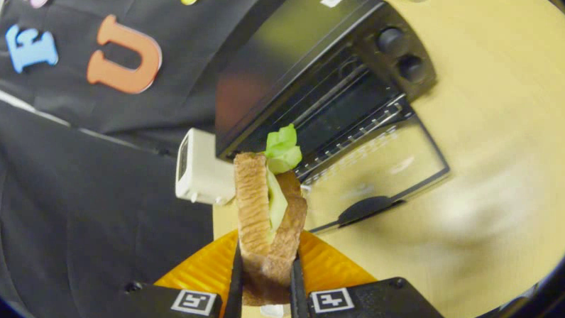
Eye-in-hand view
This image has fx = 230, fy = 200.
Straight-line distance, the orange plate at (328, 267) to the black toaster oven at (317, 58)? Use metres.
The orange plate at (328, 267) and the black toaster oven at (317, 58) are 0.24 metres apart.

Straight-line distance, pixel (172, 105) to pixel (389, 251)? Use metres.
Pixel (172, 105) and pixel (389, 251) are 0.85 metres apart.

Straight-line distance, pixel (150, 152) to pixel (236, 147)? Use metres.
Pixel (150, 152) and pixel (236, 147) are 0.79 metres apart.

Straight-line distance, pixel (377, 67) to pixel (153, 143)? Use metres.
Pixel (377, 67) and pixel (153, 143) are 0.95 metres apart.

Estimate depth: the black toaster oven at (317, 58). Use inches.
The estimated depth of the black toaster oven at (317, 58) from the camera is 9 inches.

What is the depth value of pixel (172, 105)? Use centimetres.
Pixel (172, 105) appears at a camera distance of 77 centimetres.

